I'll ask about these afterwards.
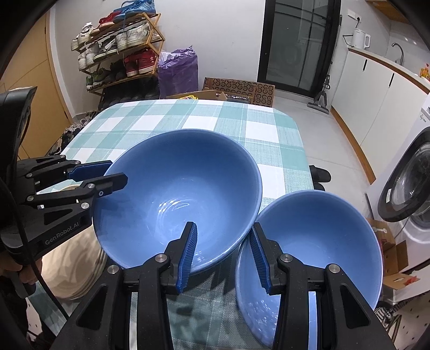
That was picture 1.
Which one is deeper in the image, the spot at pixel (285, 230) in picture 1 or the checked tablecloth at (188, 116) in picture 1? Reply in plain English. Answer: My answer is the checked tablecloth at (188, 116) in picture 1.
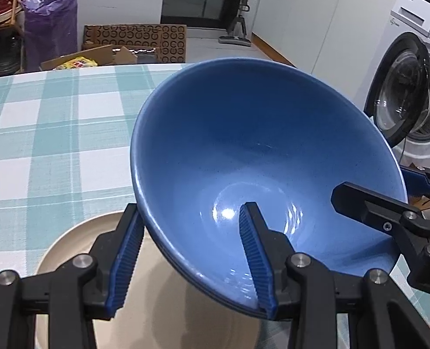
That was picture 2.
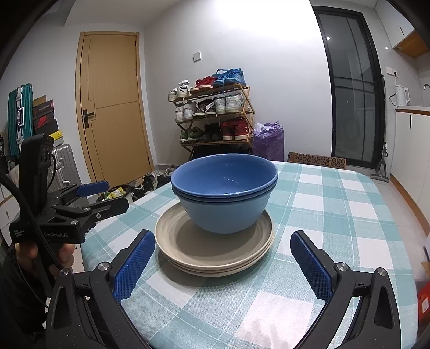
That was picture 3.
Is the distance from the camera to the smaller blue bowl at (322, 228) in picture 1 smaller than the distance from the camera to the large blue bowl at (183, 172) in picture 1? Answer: Yep.
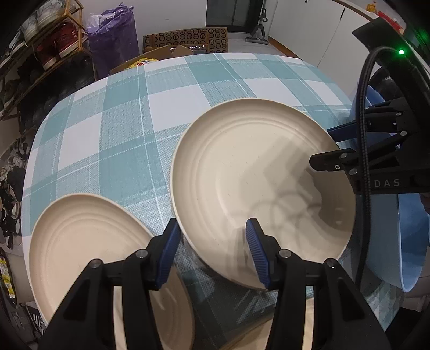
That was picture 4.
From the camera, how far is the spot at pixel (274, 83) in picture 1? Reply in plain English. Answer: Looks like 148.4cm.
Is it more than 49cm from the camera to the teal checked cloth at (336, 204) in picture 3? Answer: Nope.
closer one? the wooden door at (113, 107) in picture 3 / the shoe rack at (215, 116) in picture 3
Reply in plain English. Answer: Closer: the shoe rack
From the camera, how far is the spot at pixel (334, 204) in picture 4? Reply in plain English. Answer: About 14.8cm from the camera.
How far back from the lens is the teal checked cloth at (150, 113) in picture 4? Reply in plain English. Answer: It's roughly 18.7cm from the lens.
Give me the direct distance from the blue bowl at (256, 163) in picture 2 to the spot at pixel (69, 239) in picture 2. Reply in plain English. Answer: Around 18.3cm, point to point.
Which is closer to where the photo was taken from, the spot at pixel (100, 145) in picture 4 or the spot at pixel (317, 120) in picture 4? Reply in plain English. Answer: It looks like the spot at pixel (100, 145) in picture 4 is nearer.
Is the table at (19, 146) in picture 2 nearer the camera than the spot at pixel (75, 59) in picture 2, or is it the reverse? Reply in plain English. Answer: That's the table at (19, 146) in picture 2.
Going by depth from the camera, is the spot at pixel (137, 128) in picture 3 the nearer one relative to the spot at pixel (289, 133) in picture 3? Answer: Nope.
